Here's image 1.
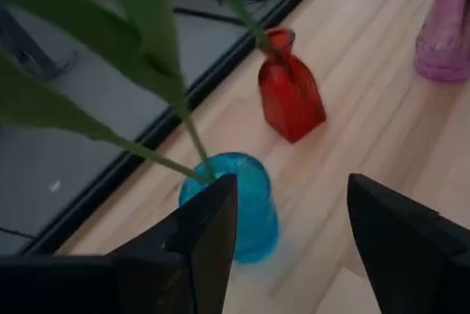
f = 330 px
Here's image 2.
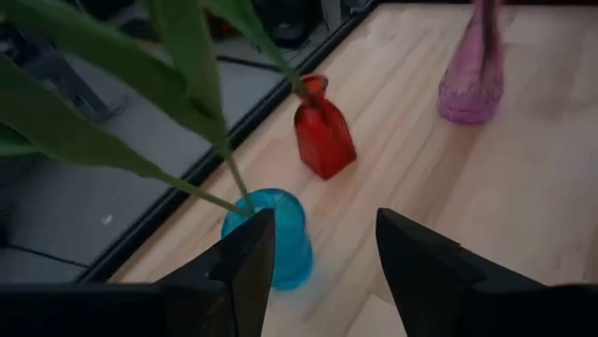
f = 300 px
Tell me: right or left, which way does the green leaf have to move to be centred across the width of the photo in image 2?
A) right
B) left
A) right
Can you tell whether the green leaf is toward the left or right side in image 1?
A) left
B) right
A) left
